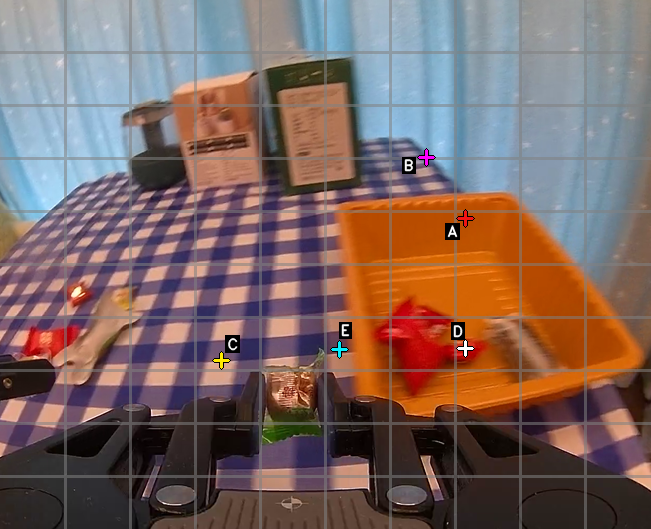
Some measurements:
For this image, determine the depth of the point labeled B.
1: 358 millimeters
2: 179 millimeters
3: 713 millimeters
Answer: 3
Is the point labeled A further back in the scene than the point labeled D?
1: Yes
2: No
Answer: 1
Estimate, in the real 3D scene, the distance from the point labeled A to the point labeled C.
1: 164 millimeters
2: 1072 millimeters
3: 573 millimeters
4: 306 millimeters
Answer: 4
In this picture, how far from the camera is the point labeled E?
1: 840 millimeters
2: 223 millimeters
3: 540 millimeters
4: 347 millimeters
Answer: 4
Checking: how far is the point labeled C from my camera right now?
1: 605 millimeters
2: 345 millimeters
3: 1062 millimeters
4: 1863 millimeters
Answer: 2
